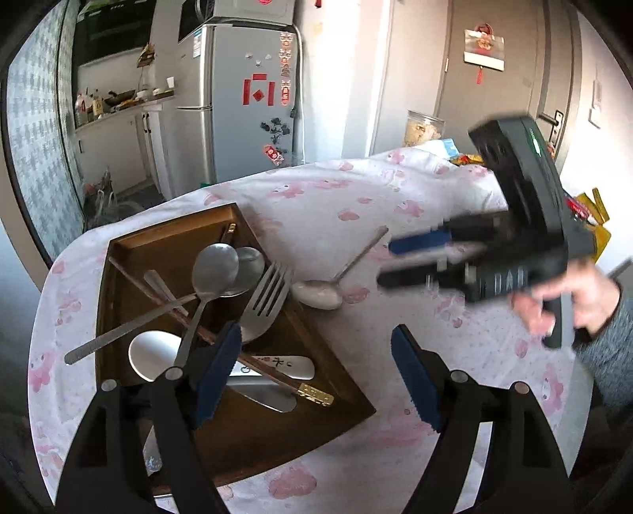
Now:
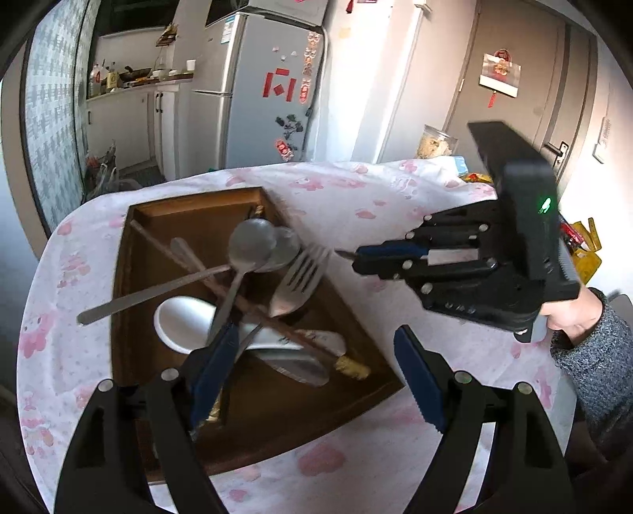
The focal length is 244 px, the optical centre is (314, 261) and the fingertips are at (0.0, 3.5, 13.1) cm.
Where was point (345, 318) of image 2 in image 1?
[313, 341]
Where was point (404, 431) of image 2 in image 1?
[384, 454]
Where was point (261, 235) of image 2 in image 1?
[222, 260]
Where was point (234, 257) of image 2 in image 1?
[198, 285]
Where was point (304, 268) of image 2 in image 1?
[269, 289]
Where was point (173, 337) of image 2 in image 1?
[144, 371]
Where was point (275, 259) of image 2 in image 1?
[238, 284]
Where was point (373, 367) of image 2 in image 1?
[338, 393]
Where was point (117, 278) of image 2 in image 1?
[99, 316]
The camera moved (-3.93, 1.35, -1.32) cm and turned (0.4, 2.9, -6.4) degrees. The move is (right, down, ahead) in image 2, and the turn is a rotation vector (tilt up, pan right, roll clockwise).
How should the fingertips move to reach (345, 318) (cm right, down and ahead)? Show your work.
Match in image 1: (313, 341)
Lens distortion: small
Corrected for the turn = (313, 341) rotated by (-0.4, -2.9, 6.4) degrees = (292, 342)
Shift in x = 292 - 345 = -53 px
Pixels from centre = 292 - 314 = -22 px
Depth = (focal length × move right - pixels from centre × move ahead) / shift = (244 × (-3.93) - (-22) × (-1.32)) / (-53) = (-958.92 - 29.04) / (-53) = -987.96 / (-53) = 18.6 cm
Right of the camera ≈ 2.4 cm
Down from the camera ≈ 4.5 cm
From the fingertips = (right, down, depth) - fingertips = (2.4, 4.5, 18.6) - (0.0, 3.5, 13.1) = (2.4, 1.0, 5.5) cm
If I closed now, would that point be between the fingertips? no
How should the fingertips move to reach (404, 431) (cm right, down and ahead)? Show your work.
Match in image 1: (384, 454)
Lens distortion: too large to triangulate
Estimated depth ≈ 13.6 cm
Right of the camera ≈ 6.6 cm
Down from the camera ≈ 12.3 cm
From the fingertips = (right, down, depth) - fingertips = (6.6, 12.3, 13.6) - (0.0, 3.5, 13.1) = (6.6, 8.8, 0.5) cm
If I closed now, would that point be between the fingertips? no
